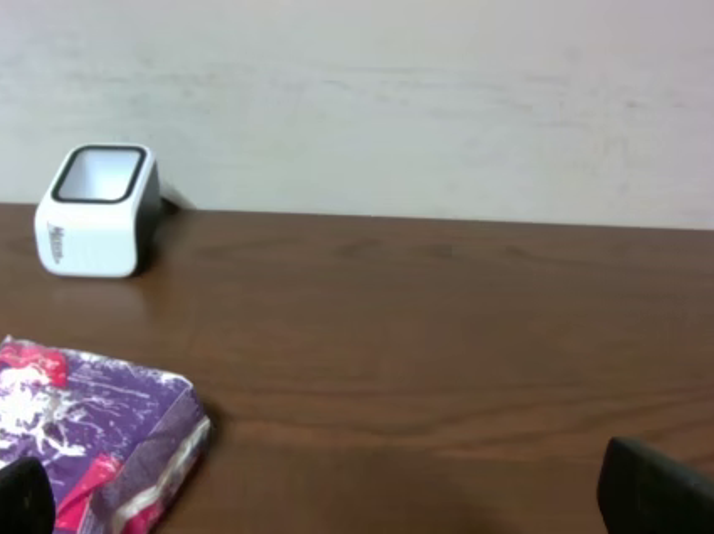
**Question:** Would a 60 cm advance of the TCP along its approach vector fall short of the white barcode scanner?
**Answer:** No.

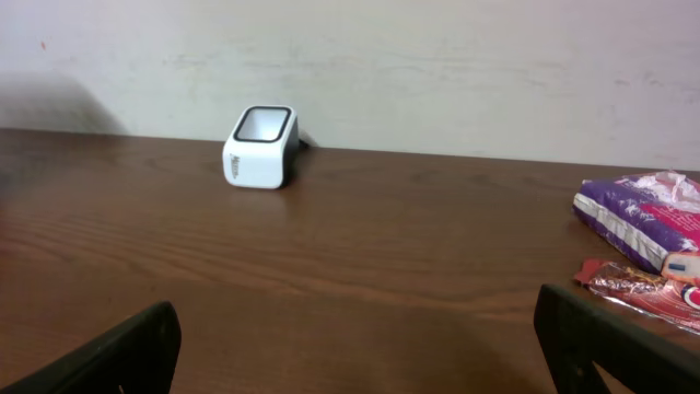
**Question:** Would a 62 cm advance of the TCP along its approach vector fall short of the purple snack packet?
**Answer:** No.

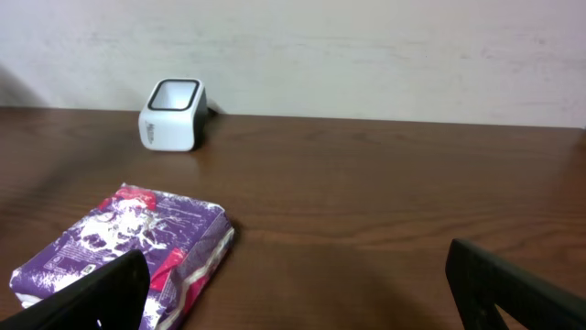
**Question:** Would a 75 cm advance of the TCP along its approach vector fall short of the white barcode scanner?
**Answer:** No.

